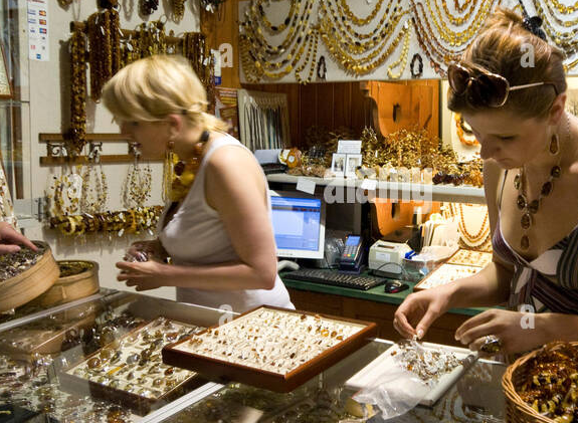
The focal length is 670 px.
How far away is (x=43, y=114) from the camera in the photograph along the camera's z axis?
3.93 metres

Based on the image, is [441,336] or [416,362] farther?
[441,336]

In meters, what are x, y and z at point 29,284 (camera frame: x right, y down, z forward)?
(-0.87, 0.26, 2.43)

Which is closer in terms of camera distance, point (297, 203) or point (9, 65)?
point (9, 65)

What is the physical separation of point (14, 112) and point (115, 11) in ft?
3.24

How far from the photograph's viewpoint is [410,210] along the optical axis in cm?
451

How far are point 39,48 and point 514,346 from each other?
10.4ft

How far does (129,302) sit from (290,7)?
272 cm

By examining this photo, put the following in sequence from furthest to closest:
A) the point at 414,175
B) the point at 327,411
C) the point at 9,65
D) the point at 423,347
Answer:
the point at 414,175, the point at 9,65, the point at 423,347, the point at 327,411

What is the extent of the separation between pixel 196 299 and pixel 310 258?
177 cm

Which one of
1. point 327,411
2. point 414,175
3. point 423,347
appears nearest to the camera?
point 327,411

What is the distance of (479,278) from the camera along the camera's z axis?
6.90 feet

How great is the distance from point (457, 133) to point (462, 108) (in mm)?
2629

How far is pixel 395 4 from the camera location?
4011mm

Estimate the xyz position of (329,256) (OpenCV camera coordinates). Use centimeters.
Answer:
(28, 30, 438)

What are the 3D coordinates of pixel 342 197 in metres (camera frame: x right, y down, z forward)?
(0.36, -0.09, 4.34)

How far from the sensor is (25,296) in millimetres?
2423

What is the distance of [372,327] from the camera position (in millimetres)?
1849

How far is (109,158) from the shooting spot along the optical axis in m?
4.24

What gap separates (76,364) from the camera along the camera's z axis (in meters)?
2.04

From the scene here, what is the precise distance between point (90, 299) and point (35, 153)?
4.80 feet

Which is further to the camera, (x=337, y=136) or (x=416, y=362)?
(x=337, y=136)

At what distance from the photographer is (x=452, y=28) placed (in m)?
3.75
